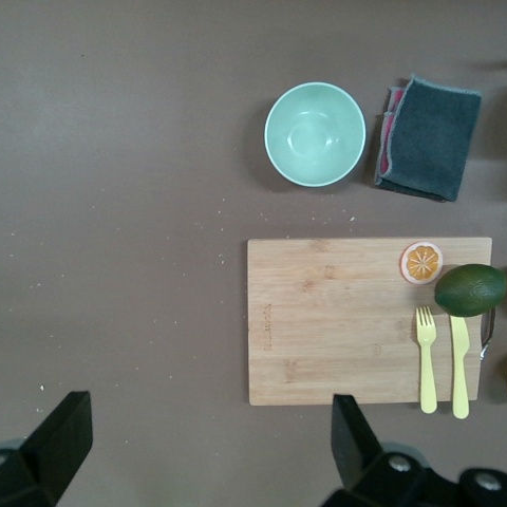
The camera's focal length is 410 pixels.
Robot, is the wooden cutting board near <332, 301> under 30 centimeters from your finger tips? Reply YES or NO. NO.
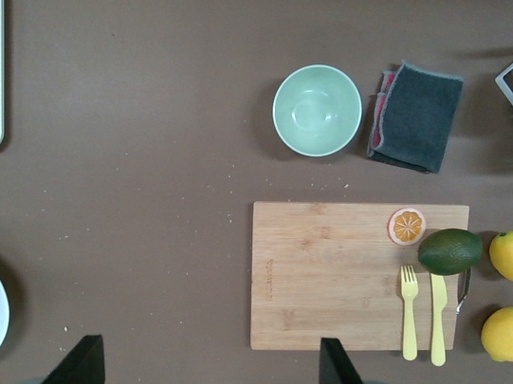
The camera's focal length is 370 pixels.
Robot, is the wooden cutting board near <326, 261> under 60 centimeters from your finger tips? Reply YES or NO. YES.
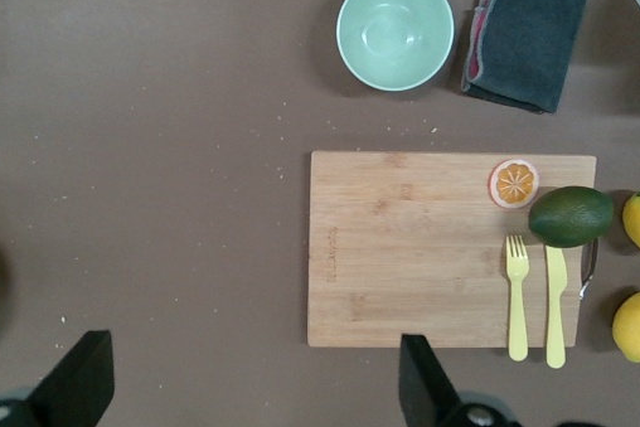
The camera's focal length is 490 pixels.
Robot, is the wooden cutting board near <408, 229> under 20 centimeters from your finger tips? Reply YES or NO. NO.
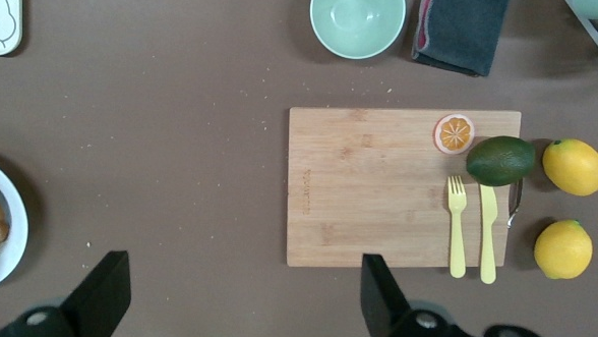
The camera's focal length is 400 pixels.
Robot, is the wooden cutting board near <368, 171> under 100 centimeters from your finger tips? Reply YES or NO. YES.
